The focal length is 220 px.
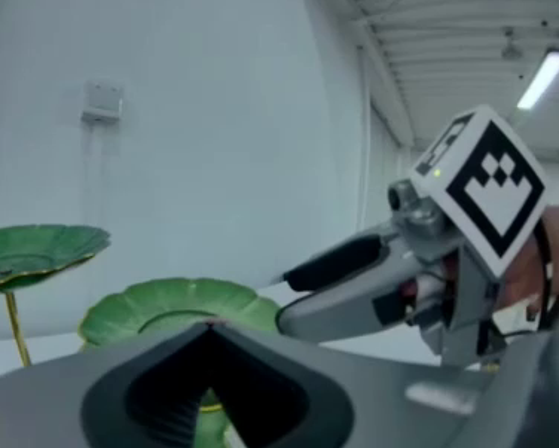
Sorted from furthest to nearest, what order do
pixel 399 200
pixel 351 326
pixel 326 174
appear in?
pixel 326 174
pixel 399 200
pixel 351 326

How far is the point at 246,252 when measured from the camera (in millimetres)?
823

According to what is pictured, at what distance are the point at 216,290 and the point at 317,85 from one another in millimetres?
1240

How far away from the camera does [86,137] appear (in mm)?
339

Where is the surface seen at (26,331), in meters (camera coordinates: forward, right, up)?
(0.257, -0.523, -0.255)

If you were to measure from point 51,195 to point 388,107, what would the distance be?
12.945 feet

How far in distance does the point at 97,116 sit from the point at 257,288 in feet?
2.694

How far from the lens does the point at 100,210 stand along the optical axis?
0.389m

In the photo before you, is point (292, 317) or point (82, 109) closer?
point (292, 317)

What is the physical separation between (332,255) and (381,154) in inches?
145.87

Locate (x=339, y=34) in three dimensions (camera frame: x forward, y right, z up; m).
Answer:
(1.444, 0.550, 1.385)

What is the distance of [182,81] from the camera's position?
509 mm

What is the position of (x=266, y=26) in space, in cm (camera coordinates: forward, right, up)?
(76.7, 0.6, 82.0)

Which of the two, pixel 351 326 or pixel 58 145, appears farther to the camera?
pixel 58 145

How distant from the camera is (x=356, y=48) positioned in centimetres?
176.9

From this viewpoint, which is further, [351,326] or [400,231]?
[400,231]

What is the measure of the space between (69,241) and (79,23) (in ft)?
1.776

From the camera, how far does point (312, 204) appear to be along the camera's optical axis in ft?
3.972

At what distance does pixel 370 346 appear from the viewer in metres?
0.497

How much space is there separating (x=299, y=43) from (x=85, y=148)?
110.9 cm

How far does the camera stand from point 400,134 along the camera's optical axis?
4.366m

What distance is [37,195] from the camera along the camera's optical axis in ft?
0.888

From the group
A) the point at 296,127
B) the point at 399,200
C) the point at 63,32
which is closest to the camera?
the point at 399,200
